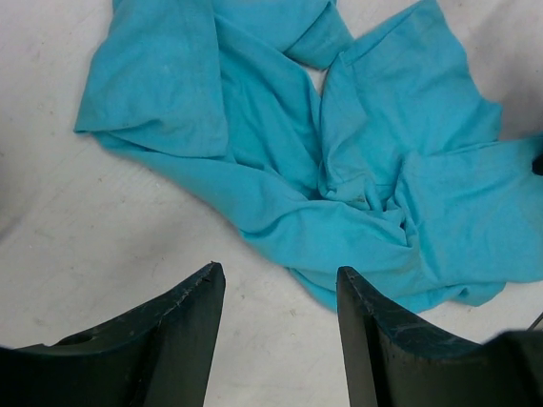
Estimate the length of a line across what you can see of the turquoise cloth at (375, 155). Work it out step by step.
Physical size ≈ 34.1 cm
Endpoints: (120, 155), (536, 155)
Size in the image = 536 − 120 = 416 px
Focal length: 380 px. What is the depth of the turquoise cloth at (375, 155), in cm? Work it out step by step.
Distance = focal length × physical size / size in the image = 380 × 34.1 / 416 = 31.1 cm
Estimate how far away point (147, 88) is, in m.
0.239
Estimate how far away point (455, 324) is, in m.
0.359
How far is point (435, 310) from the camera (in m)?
0.351
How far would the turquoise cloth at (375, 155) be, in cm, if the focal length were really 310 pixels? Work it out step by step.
Distance = focal length × physical size / size in the image = 310 × 34.1 / 416 = 25.4 cm
